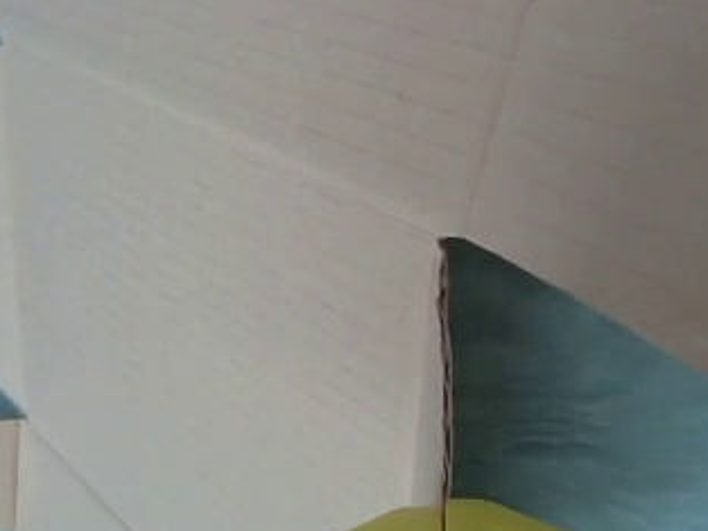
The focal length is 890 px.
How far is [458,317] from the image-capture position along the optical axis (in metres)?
0.158

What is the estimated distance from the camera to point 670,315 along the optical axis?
0.104m

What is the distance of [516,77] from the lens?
118 mm

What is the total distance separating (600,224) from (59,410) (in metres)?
0.165

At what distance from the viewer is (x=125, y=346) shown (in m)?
0.207

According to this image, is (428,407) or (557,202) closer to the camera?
(557,202)

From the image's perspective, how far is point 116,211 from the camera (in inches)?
7.72

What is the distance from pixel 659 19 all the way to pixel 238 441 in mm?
123

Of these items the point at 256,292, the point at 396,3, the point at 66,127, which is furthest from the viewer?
the point at 66,127

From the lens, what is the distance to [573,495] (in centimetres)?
15.2

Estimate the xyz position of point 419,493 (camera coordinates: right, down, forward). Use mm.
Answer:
(12, 39, 154)

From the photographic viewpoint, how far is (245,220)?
16.9 centimetres

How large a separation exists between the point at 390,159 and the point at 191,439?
3.51 inches

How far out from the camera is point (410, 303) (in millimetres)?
146

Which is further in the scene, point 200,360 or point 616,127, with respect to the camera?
point 200,360

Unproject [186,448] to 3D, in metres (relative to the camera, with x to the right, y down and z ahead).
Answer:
(-0.036, 0.040, 0.199)

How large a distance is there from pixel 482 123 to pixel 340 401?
0.063 metres

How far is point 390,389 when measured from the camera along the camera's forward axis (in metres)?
0.155

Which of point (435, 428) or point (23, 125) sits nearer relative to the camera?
point (435, 428)

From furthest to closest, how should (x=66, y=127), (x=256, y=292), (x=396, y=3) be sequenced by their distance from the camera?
(x=66, y=127) > (x=256, y=292) > (x=396, y=3)

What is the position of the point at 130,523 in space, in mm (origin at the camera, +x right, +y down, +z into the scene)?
(-53, 61, 219)

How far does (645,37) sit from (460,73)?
1.22 inches

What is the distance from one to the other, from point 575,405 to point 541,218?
0.044 m
